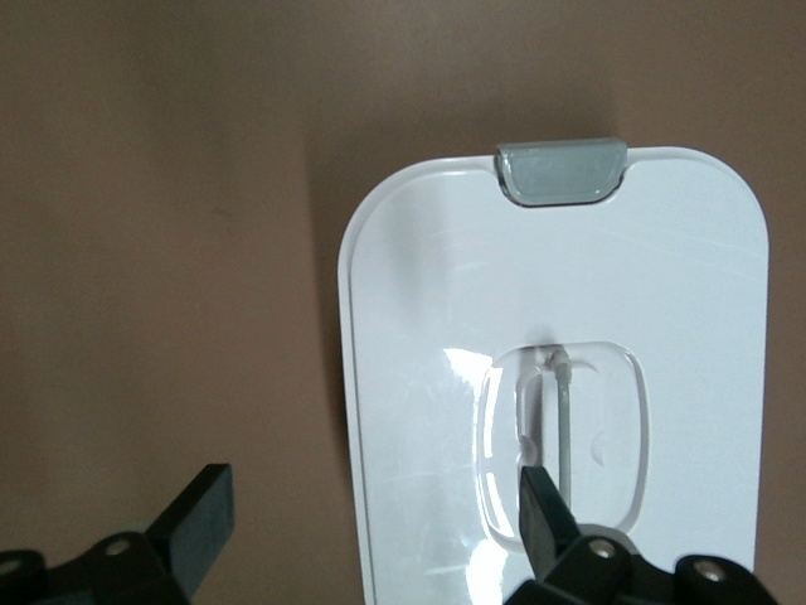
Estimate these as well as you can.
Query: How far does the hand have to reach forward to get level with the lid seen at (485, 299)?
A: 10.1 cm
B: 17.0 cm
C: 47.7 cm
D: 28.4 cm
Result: A
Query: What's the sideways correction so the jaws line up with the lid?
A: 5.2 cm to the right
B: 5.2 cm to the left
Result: A
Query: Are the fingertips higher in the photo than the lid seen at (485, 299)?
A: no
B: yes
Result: A
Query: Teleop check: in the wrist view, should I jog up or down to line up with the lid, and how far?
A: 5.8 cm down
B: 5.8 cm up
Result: B
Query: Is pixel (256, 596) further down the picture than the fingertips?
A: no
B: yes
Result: B
